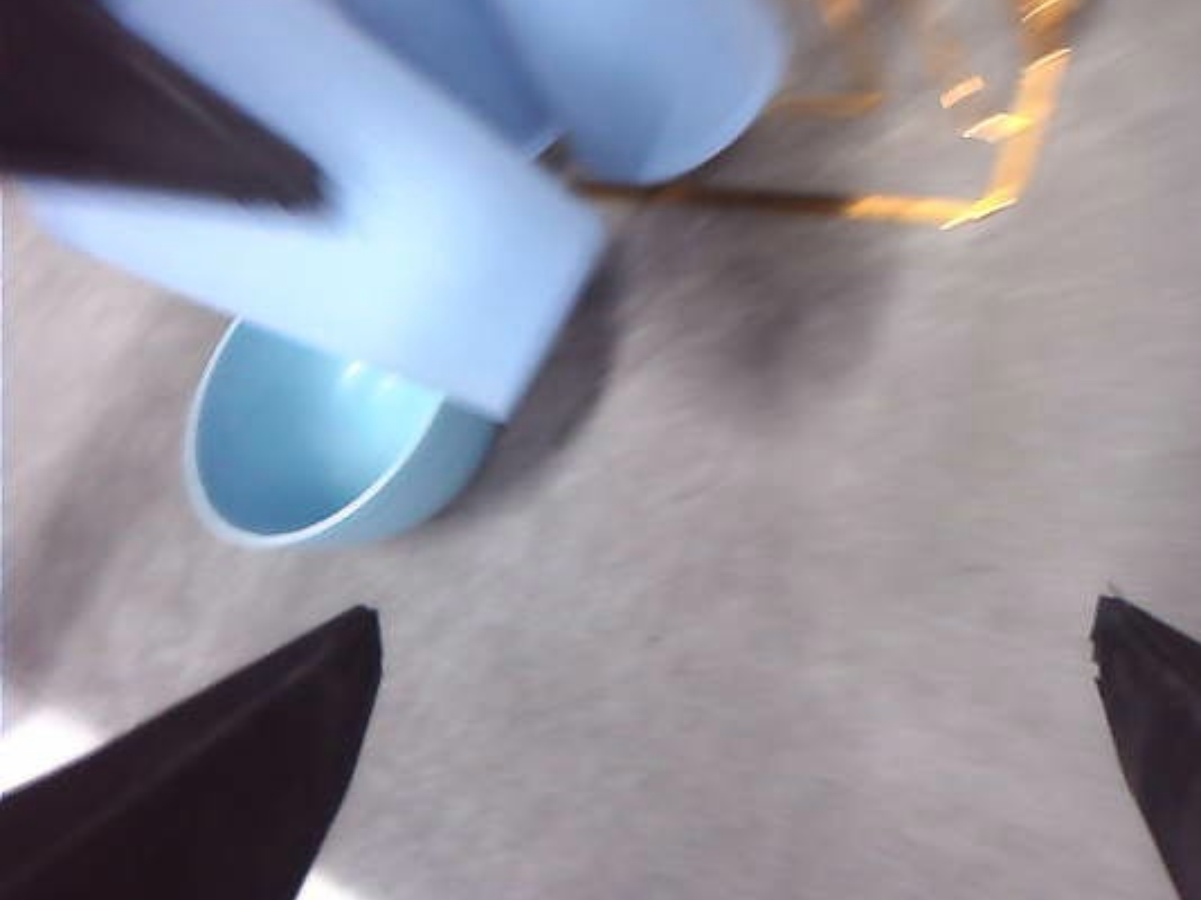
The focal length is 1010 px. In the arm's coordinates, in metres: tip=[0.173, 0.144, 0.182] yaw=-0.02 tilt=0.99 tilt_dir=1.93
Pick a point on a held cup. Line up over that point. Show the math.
Held cup: pixel (338, 217)
Where the gripper would land: (1070, 813)
Offset right in the image ≈ -0.064 m
Offset up in the image ≈ 0.074 m
Image right, in the arm's axes = (cos(yaw), sin(yaw)) = (cos(-0.02), sin(-0.02)) = (1.000, -0.020)
Image up, in the arm's axes = (-sin(yaw), cos(yaw)) = (0.020, 1.000)
Move = offset right · image right + offset up · image up = -0.064 · (1.000, -0.020) + 0.074 · (0.020, 1.000) = (-0.063, 0.075) m
Goal = tip + move = (0.173, 0.144) + (-0.063, 0.075) = (0.110, 0.219) m
Length of the move = √((-0.063)² + 0.075²) = 0.098 m
Lined up before moving (within 0.02 m)? 0.098 ≥ 0.02, so no
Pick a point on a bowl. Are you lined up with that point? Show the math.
Bowl: pixel (313, 466)
Where the gripper would land: (1070, 813)
Offset right in the image ≈ -0.252 m
Offset up in the image ≈ 0.132 m
Image right, in the arm's axes = (cos(yaw), sin(yaw)) = (cos(-0.02), sin(-0.02)) = (1.000, -0.020)
Image up, in the arm's axes = (-sin(yaw), cos(yaw)) = (0.020, 1.000)
Move = offset right · image right + offset up · image up = -0.252 · (1.000, -0.020) + 0.132 · (0.020, 1.000) = (-0.249, 0.137) m
Goal = tip + move = (0.173, 0.144) + (-0.249, 0.137) = (-0.076, 0.281) m
Length of the move = √((-0.249)² + 0.137²) = 0.284 m
Lined up (within 0.02 m)? 0.284 ≥ 0.02, so no
